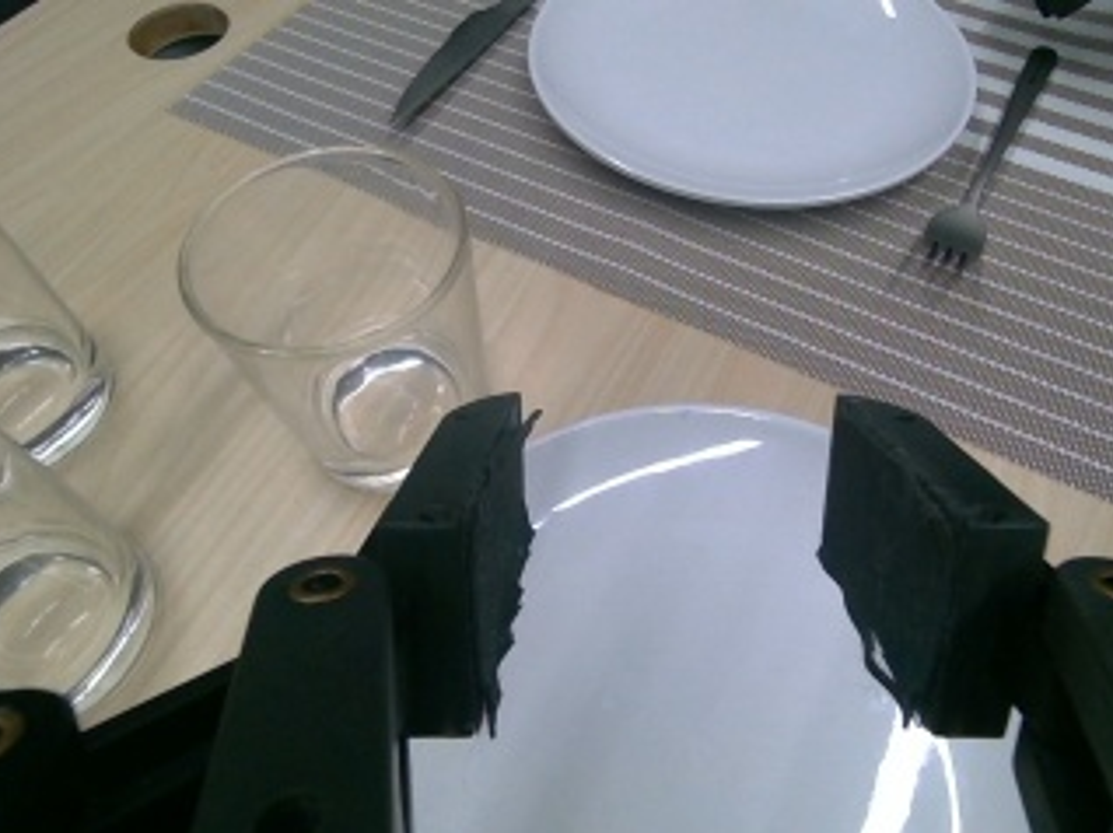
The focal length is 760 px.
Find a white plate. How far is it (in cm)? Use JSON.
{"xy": [761, 103], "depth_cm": 34.7}
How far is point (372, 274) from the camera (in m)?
0.256
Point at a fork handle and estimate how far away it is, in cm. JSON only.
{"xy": [1041, 61], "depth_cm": 36.7}
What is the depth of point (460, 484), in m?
0.082
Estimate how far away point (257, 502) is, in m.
0.251
